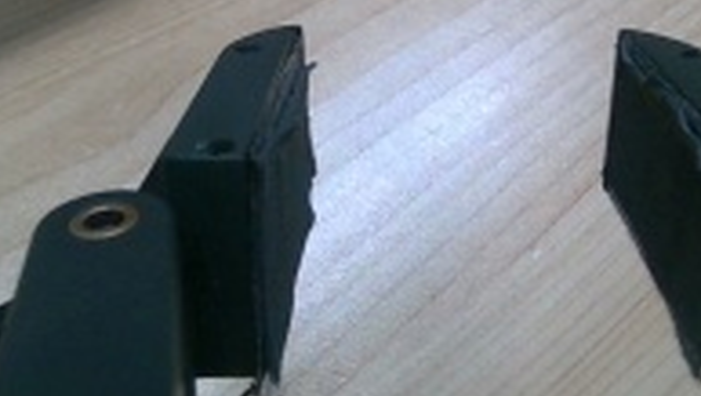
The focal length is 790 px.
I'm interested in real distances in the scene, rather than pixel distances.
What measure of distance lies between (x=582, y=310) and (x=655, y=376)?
1.9 cm

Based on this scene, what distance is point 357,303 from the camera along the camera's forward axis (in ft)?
0.521

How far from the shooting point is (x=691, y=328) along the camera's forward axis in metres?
0.085

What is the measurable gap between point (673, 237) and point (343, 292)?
8.1cm

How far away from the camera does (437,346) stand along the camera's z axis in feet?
0.516

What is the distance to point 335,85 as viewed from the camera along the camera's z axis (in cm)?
17.9

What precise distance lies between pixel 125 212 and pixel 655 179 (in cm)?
6.0

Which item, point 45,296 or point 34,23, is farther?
point 34,23

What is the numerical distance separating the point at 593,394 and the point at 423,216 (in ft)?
0.161

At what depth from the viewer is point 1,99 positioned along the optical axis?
16.7 cm

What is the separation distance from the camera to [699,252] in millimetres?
82

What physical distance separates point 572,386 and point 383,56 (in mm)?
83

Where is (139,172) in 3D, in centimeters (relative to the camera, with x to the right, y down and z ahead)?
(-4.2, -0.6, 16.4)

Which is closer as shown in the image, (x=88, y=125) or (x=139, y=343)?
(x=139, y=343)

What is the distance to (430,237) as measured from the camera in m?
0.167

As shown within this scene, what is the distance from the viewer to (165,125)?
16.9 centimetres

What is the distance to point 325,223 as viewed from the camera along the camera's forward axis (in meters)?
0.165

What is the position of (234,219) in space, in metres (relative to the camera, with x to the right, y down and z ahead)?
(-0.012, 0.002, 0.082)

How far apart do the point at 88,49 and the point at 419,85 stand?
0.074 meters

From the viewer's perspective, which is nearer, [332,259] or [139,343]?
[139,343]

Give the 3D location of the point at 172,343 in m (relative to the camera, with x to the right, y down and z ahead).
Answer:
(-0.014, 0.011, 0.064)
